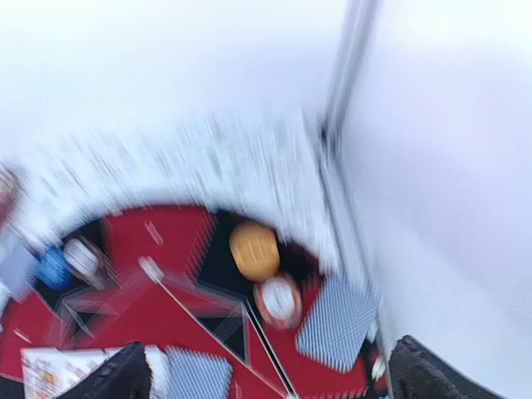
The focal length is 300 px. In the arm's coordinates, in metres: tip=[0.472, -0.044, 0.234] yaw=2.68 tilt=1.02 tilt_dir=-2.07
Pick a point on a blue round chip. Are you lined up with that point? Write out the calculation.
Blue round chip: pixel (52, 271)
Going straight down, the gripper lands at: (259, 373)
Gap right in the picture: about -0.265 m
Gap up in the picture: about 0.098 m
Picture right, in the arm's axes = (cos(yaw), sin(yaw)) = (cos(2.68), sin(2.68)) = (-0.895, 0.445)
Picture up, in the arm's axes = (-sin(yaw), cos(yaw)) = (-0.445, -0.895)
Move = gap right * picture right + gap up * picture up = -0.265 * (-0.895, 0.445) + 0.098 * (-0.445, -0.895) = (0.194, -0.206) m
Target = tip + move = (0.472, -0.044) + (0.194, -0.206) = (0.666, -0.250) m
Length of the move = sqrt(0.194^2 + (-0.206)^2) = 0.283 m
Lined up (within 0.02 m)? 0.283 >= 0.02, so no
